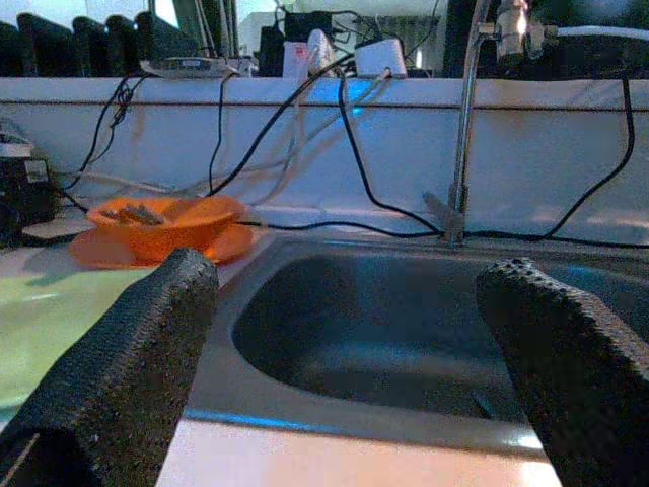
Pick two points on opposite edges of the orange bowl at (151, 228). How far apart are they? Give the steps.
Real size: about 13.7 cm
Edges: (98, 228), (224, 228)
Apparent size = 224 - 98 = 126 px
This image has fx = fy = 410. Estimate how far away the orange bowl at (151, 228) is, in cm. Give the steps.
Depth = focal length * real size / apparent size = 410 * 13.7 / 126 = 44.6 cm
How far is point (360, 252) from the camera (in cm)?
59.6
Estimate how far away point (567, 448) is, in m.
0.072
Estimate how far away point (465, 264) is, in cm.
57.8
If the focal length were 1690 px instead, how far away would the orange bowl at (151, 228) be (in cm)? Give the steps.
Depth = focal length * real size / apparent size = 1690 * 13.7 / 126 = 183.8 cm
